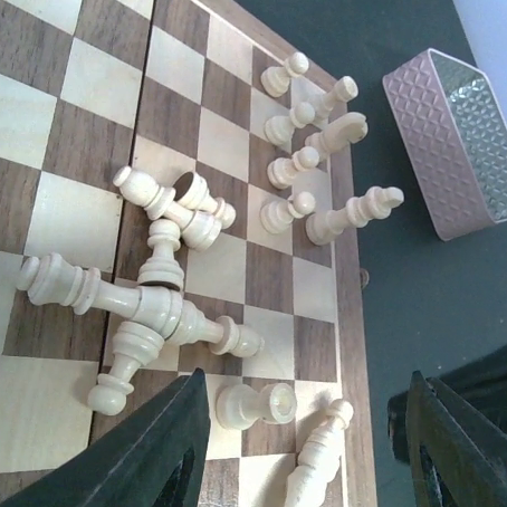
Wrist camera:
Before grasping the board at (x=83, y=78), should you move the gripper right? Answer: no
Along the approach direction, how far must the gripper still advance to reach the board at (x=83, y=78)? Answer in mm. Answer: Along where the gripper points, the separation between its tips and the board at (x=83, y=78) is 106 millimeters.
